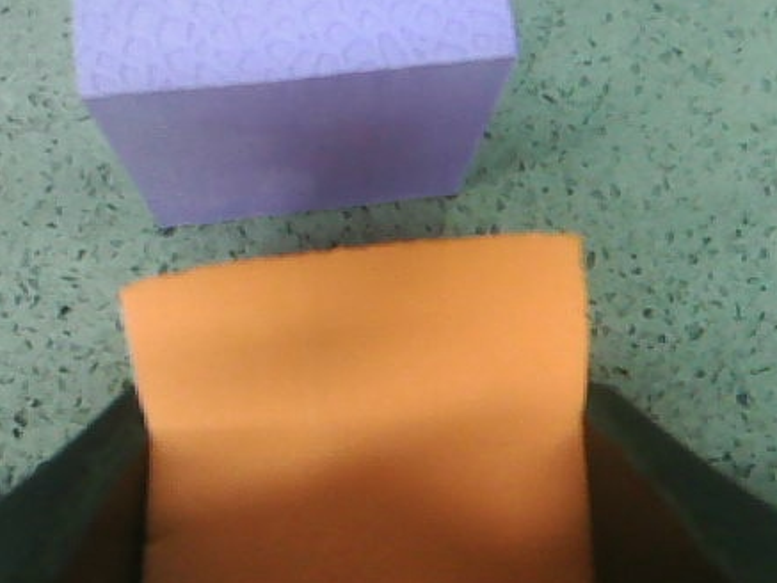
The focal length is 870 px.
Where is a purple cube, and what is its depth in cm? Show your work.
Location: (297, 41)
Edges: (74, 42), (511, 17)
Span in pixels = sqrt((511 - 74)^2 + (42 - 17)^2) = 438 px
True span: about 6.0 cm
Distance from the camera = focal length * true span / span in pixels = 870 * 6.0 / 438 = 11.9 cm
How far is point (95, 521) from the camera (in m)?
0.086
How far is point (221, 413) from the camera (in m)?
0.104
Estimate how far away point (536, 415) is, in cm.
10.5
